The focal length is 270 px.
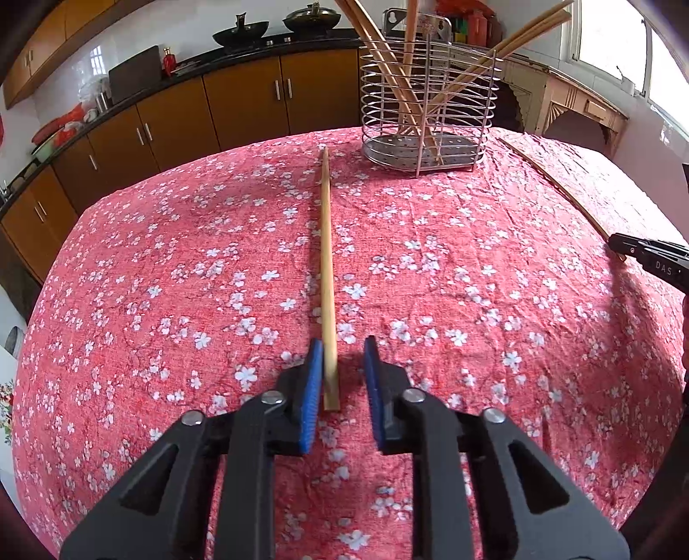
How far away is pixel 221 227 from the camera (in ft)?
0.646

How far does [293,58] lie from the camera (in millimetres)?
899

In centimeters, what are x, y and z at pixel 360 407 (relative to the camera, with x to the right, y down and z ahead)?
(0.8, 5.8, 11.1)

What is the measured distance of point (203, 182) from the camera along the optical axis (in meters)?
0.249

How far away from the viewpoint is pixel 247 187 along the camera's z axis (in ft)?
0.764

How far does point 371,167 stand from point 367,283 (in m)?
0.146

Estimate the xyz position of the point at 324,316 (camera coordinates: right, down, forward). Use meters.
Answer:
(-0.010, 0.019, 0.138)

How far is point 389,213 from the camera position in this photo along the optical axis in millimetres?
197

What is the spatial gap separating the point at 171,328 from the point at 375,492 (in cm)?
14.4

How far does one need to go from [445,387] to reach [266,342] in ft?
0.308

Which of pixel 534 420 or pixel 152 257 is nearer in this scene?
pixel 534 420

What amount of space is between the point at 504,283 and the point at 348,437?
0.436 ft

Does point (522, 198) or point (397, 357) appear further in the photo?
point (522, 198)

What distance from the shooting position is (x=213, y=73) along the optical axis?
2.755ft

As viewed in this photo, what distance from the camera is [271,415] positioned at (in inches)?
2.78

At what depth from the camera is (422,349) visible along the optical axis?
12.8 centimetres

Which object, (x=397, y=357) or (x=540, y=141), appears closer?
(x=397, y=357)
